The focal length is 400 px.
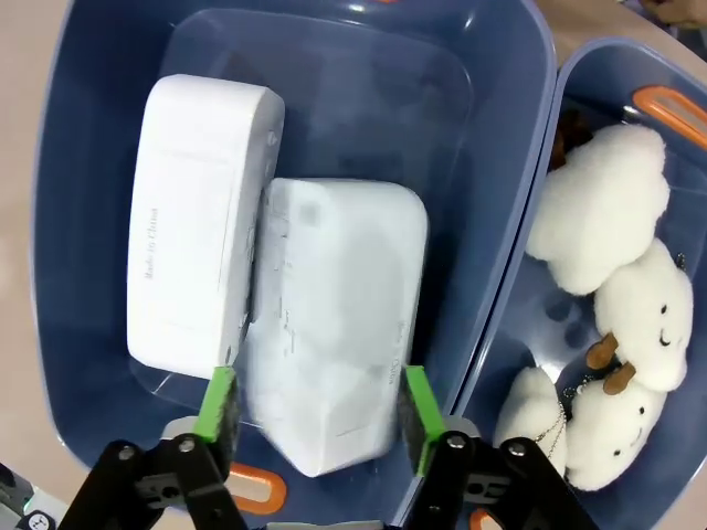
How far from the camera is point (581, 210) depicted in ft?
0.542

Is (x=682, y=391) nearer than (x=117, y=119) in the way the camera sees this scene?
No

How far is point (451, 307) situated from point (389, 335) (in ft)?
0.103

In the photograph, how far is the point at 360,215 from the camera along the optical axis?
0.479 feet

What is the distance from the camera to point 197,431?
0.326 feet

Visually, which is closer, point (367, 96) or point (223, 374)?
point (223, 374)

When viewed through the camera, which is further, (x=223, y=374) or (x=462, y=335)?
(x=462, y=335)

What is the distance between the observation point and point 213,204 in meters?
0.144

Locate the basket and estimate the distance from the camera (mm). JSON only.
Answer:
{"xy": [88, 167], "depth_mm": 165}

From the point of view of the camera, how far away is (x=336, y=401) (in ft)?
0.526

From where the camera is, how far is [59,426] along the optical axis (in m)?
0.170

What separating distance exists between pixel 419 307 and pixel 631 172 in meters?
0.132

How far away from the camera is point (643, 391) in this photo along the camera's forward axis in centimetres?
20.0

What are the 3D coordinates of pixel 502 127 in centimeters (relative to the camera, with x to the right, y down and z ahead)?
(6.0, -5.9, 14.7)

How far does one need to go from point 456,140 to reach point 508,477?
0.165m

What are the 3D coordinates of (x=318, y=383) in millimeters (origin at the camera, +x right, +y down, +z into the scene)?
(-15, 46, 159)

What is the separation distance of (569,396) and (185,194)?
25.6cm

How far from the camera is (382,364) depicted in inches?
6.49
